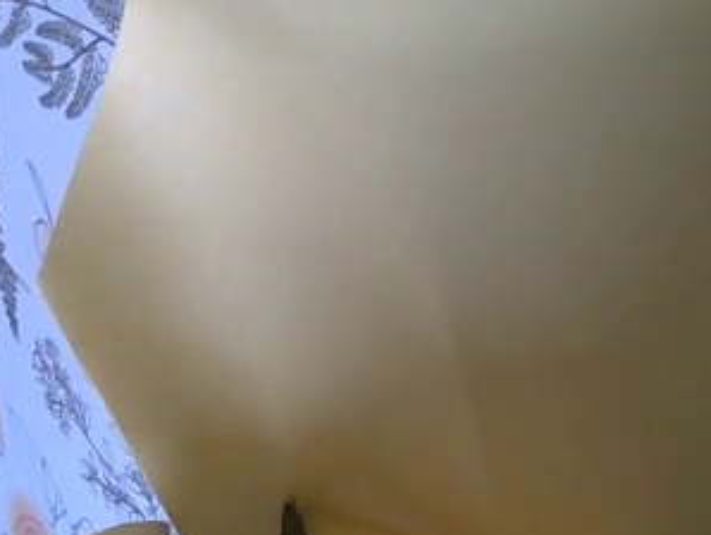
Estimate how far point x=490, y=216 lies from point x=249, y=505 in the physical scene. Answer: 2.2in
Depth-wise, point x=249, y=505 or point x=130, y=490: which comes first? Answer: point x=249, y=505
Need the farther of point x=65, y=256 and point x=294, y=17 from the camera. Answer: point x=65, y=256
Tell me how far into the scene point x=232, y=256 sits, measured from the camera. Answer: 4.1in
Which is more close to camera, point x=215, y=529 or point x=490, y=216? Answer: point x=490, y=216
